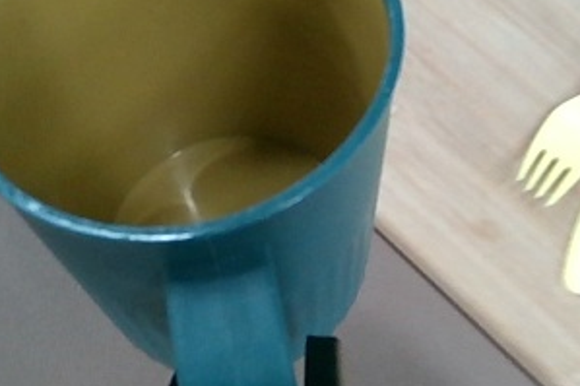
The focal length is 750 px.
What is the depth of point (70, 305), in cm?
30.8
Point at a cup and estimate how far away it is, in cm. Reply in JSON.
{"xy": [175, 61], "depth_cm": 18.9}
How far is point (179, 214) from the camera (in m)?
0.21
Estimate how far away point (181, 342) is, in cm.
11.3
